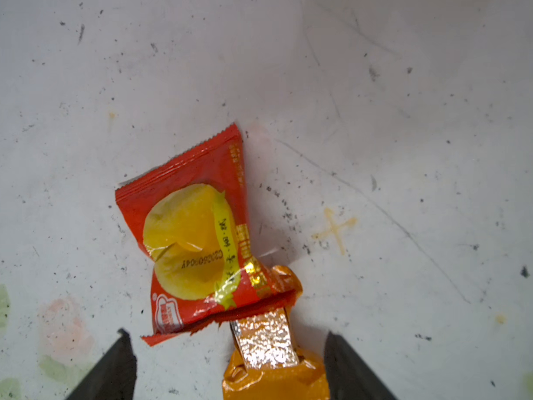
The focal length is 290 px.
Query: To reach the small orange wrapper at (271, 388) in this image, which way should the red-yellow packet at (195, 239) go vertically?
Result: Down
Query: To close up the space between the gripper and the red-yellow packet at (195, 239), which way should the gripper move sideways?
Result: Left
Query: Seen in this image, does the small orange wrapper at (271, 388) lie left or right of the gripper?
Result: Right
